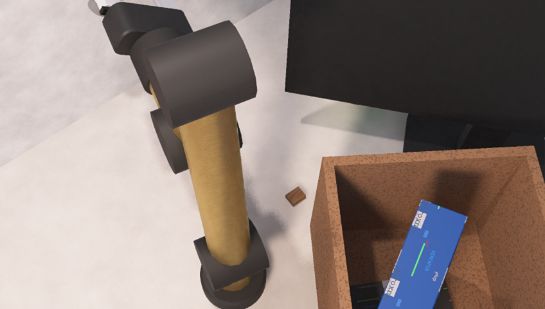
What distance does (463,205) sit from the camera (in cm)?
94.3

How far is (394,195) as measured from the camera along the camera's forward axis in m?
0.897

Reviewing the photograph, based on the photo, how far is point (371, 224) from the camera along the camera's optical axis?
98.6 centimetres

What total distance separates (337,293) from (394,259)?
10.16 inches

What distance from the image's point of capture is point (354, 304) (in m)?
0.938

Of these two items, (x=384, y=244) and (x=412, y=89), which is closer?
(x=412, y=89)

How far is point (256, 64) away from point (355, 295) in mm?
424

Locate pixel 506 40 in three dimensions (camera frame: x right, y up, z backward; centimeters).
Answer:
(27.4, 13.3, -79.1)

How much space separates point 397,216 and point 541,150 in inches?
11.01

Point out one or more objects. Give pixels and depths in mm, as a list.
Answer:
- monitor (428, 66): 861 mm
- block (295, 196): 1016 mm

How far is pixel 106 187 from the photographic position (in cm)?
102.8

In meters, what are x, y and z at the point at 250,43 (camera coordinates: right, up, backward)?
(-0.038, 0.191, -1.161)

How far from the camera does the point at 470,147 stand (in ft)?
3.373

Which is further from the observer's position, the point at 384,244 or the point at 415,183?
the point at 384,244

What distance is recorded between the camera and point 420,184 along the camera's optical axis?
87.1cm

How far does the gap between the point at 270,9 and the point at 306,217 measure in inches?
15.80

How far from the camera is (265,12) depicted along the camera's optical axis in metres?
1.193
